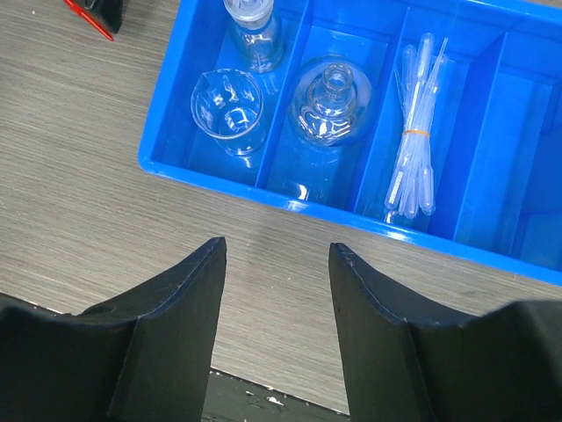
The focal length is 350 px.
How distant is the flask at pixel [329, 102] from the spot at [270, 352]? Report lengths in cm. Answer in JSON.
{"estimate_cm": 23.8}
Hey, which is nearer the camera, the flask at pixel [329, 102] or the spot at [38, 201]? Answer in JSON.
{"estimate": "flask at pixel [329, 102]"}
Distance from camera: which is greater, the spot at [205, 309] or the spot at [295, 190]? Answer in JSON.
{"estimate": "spot at [295, 190]"}
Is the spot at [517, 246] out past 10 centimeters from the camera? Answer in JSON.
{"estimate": true}
